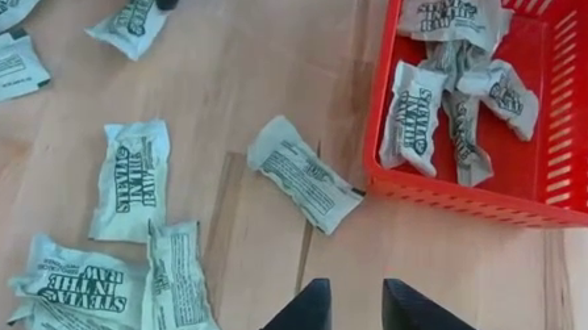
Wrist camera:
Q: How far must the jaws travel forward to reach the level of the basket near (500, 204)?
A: approximately 56 millimeters
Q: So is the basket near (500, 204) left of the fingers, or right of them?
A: right
